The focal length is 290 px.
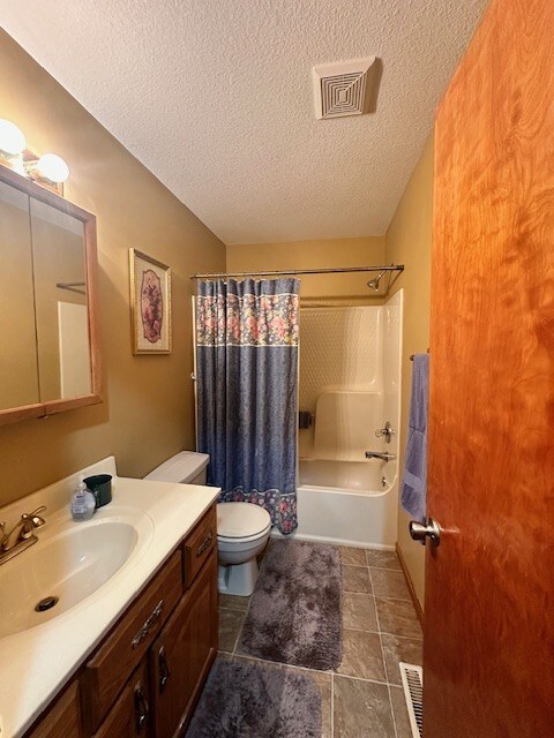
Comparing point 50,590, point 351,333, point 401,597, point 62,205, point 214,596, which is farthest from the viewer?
point 351,333

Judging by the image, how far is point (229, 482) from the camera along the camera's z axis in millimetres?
2107

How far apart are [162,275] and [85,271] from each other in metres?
0.58

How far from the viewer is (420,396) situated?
1390 millimetres

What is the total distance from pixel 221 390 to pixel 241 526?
35.0 inches

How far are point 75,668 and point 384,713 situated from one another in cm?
126

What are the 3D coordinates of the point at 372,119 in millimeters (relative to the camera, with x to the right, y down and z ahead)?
(413, -1084, 1258)

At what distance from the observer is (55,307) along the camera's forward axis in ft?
3.46

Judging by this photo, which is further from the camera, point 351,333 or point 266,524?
point 351,333

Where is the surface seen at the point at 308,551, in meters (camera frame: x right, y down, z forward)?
(0.22, 1.28, 2.03)

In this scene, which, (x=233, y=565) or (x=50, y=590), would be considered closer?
(x=50, y=590)

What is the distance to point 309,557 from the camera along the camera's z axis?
197 cm

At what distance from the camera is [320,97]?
3.74 feet

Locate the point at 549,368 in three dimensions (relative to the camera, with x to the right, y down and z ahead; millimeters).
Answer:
(385, -1, 409)

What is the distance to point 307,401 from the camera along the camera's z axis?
2865 mm

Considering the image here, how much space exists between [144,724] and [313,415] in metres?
2.25

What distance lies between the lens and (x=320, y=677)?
125 cm

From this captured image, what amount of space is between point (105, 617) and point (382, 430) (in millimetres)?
2040

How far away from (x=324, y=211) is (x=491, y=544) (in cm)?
215

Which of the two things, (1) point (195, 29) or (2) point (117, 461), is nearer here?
(1) point (195, 29)

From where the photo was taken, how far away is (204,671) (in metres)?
1.19

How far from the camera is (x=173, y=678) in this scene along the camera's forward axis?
0.93 metres

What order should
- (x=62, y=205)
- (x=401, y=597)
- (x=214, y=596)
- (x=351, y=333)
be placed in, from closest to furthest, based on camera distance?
(x=62, y=205), (x=214, y=596), (x=401, y=597), (x=351, y=333)
